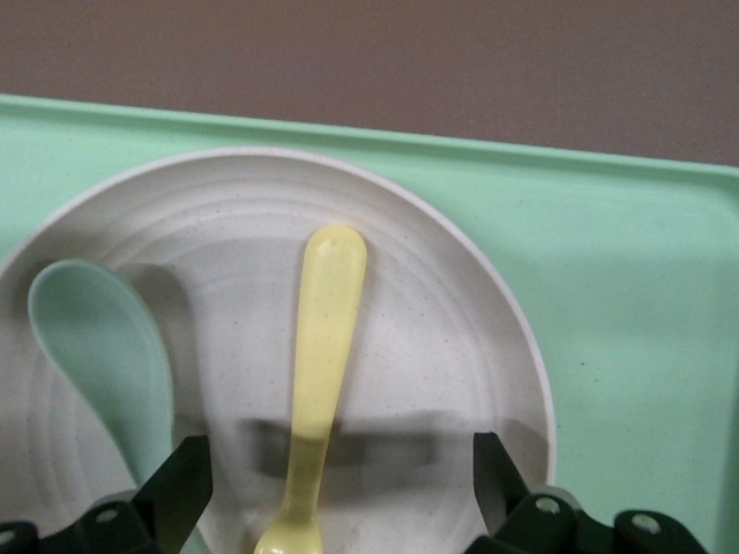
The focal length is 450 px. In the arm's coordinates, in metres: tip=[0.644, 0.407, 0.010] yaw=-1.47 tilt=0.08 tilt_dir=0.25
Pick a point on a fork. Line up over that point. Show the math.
Fork: at (318, 381)
Where the gripper would land: (343, 436)
Gap right in the picture ≈ -0.008 m
Gap up in the picture ≈ 0.025 m
Picture right, in the arm's axes = (cos(yaw), sin(yaw)) = (cos(-1.47), sin(-1.47)) = (0.101, -0.995)
Picture up, in the arm's axes = (-sin(yaw), cos(yaw)) = (0.995, 0.101)
Move = gap right × picture right + gap up × picture up = -0.008 × (0.101, -0.995) + 0.025 × (0.995, 0.101) = (0.024, 0.010) m
New position = tip + move = (0.644, 0.407) + (0.024, 0.010) = (0.668, 0.417) m
Distance to move = √(0.024² + 0.010²) = 0.026 m
Lined up before the move (within 0.02 m)? 0.026 ≥ 0.02, so no
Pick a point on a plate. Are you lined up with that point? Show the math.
Plate: at (462, 359)
Where the gripper would land: (343, 436)
Gap right in the picture ≈ 0.045 m
Gap up in the picture ≈ 0.029 m
Picture right, in the arm's axes = (cos(yaw), sin(yaw)) = (cos(-1.47), sin(-1.47)) = (0.101, -0.995)
Picture up, in the arm's axes = (-sin(yaw), cos(yaw)) = (0.995, 0.101)
Move = gap right × picture right + gap up × picture up = 0.045 × (0.101, -0.995) + 0.029 × (0.995, 0.101) = (0.033, -0.042) m
New position = tip + move = (0.644, 0.407) + (0.033, -0.042) = (0.677, 0.365) m
Distance to move = √(0.033² + (-0.042)²) = 0.053 m
Lined up (within 0.02 m)? 0.053 ≥ 0.02, so no
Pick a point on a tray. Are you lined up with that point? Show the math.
Tray: at (646, 300)
Where the gripper would land: (343, 436)
Gap right in the picture ≈ 0.117 m
Gap up in the picture ≈ 0.050 m
Picture right, in the arm's axes = (cos(yaw), sin(yaw)) = (cos(-1.47), sin(-1.47)) = (0.101, -0.995)
Picture up, in the arm's axes = (-sin(yaw), cos(yaw)) = (0.995, 0.101)
Move = gap right × picture right + gap up × picture up = 0.117 × (0.101, -0.995) + 0.050 × (0.995, 0.101) = (0.062, -0.111) m
New position = tip + move = (0.644, 0.407) + (0.062, -0.111) = (0.706, 0.296) m
Distance to move = √(0.062² + (-0.111)²) = 0.127 m
Lined up (within 0.02 m)? 0.127 ≥ 0.02, so no
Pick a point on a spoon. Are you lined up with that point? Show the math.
Spoon: at (99, 346)
Where the gripper would land: (343, 436)
Gap right in the picture ≈ -0.078 m
Gap up in the picture ≈ 0.039 m
Picture right, in the arm's axes = (cos(yaw), sin(yaw)) = (cos(-1.47), sin(-1.47)) = (0.101, -0.995)
Picture up, in the arm's axes = (-sin(yaw), cos(yaw)) = (0.995, 0.101)
Move = gap right × picture right + gap up × picture up = -0.078 × (0.101, -0.995) + 0.039 × (0.995, 0.101) = (0.031, 0.082) m
New position = tip + move = (0.644, 0.407) + (0.031, 0.082) = (0.675, 0.489) m
Distance to move = √(0.031² + 0.082²) = 0.088 m
Lined up (within 0.02 m)? 0.088 ≥ 0.02, so no
